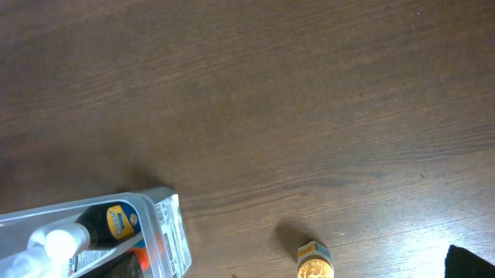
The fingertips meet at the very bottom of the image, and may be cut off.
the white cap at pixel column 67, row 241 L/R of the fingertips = left
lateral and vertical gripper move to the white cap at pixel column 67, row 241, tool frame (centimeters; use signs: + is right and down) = (-19, 10)
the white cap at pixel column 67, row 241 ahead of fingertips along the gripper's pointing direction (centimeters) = 13
